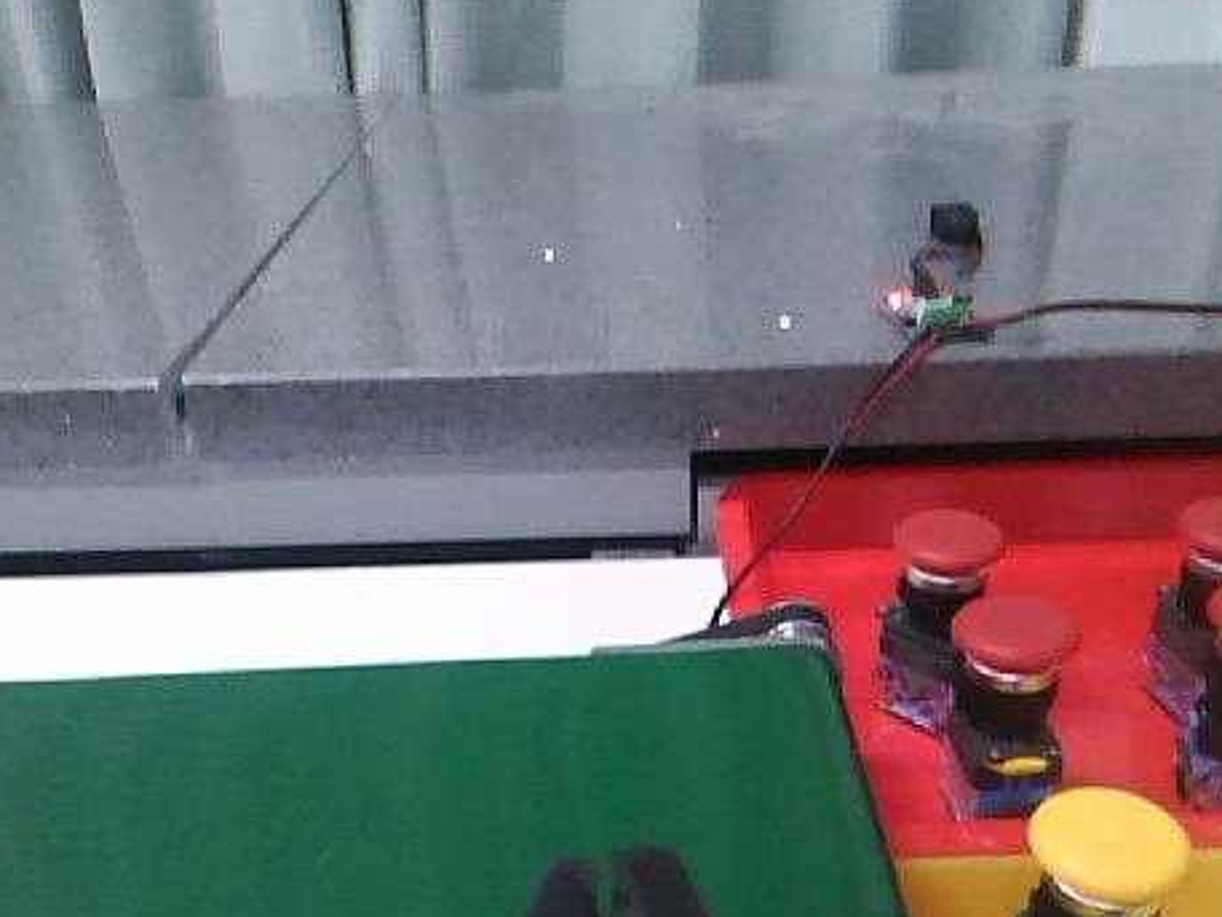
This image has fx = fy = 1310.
toward the round red mushroom-capped button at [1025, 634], the camera-relative depth direction for the red tray at [1089, 522]: closer
In order to be centred horizontally, the red tray at [1089, 522] would have to be shifted to the left.
